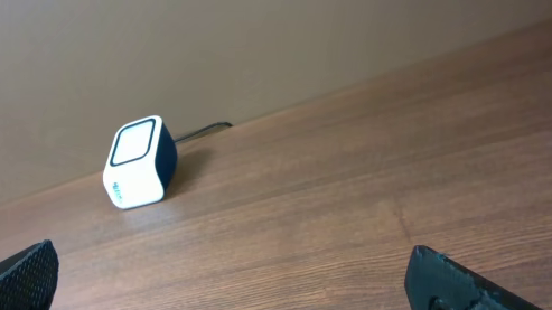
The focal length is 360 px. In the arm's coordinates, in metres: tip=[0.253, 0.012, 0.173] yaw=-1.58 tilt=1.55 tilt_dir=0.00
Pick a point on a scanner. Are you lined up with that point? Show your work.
Scanner: at (140, 162)
Spot straight below the gripper: below the image
Offset right in the image ≈ -0.194 m
Offset up in the image ≈ 0.367 m
Image right, in the arm's axes = (cos(yaw), sin(yaw)) = (cos(-1.58), sin(-1.58)) = (-0.009, -1.000)
Image up, in the arm's axes = (-sin(yaw), cos(yaw)) = (1.000, -0.009)
Move = offset right · image right + offset up · image up = -0.194 · (-0.009, -1.000) + 0.367 · (1.000, -0.009) = (0.369, 0.191) m
Goal = tip + move = (0.253, 0.012) + (0.369, 0.191) = (0.622, 0.203) m
Distance to move = √(0.369² + 0.191²) = 0.416 m
Lined up (within 0.02 m)? 0.416 ≥ 0.02, so no
